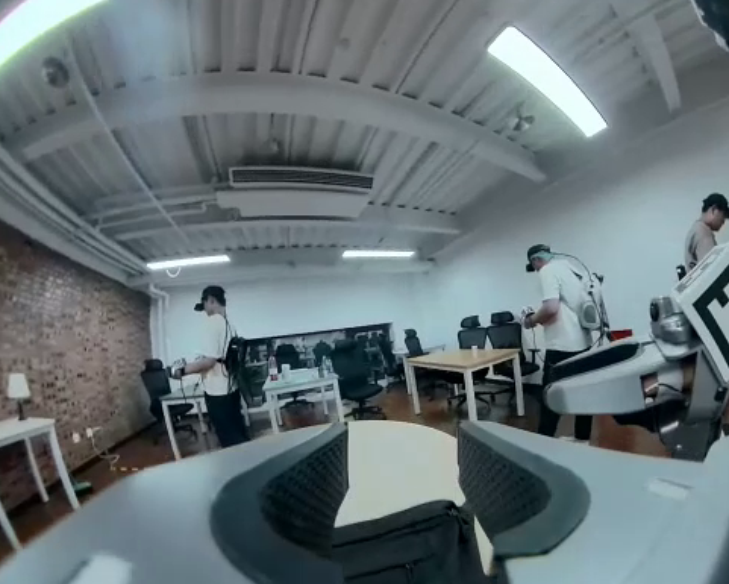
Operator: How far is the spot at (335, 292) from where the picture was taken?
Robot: approximately 4.80 m
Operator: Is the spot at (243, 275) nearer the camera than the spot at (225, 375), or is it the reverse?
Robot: the spot at (225, 375)
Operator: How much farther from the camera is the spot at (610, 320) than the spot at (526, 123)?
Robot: approximately 0.40 m
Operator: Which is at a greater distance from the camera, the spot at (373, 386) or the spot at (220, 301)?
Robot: the spot at (373, 386)
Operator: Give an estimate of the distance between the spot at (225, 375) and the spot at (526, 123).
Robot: approximately 2.81 m
